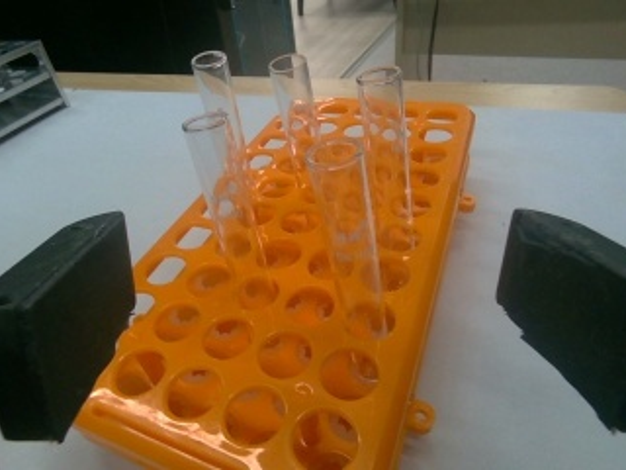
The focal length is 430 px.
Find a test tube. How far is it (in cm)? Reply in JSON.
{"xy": [335, 165], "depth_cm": 12.2}
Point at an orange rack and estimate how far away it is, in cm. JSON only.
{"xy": [241, 386], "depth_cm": 13.7}
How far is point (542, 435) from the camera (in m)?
0.159
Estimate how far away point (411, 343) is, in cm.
14.1
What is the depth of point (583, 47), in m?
1.267
